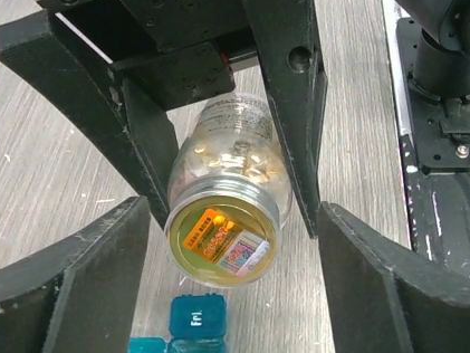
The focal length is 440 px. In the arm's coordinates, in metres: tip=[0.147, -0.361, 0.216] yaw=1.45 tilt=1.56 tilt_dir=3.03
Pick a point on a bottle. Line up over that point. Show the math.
Bottle: at (229, 183)
Where the gripper would land: (231, 208)
Error right in the image ≈ 0.001 m
Error up in the image ≈ 0.004 m
Image right, in the arm's axes = (cos(yaw), sin(yaw)) = (cos(1.45), sin(1.45)) = (0.121, 0.993)
Image up, in the arm's axes = (-sin(yaw), cos(yaw)) = (-0.993, 0.121)
Move = error right × image right + error up × image up = 0.001 × (0.121, 0.993) + 0.004 × (-0.993, 0.121) = (-0.004, 0.001) m
Goal = tip + move = (0.147, -0.361) + (-0.004, 0.001) = (0.143, -0.360) m
Distance to move = √((-0.004)² + 0.001²) = 0.004 m
Lined up already (within 0.02 m)? 0.004 < 0.02, so yes
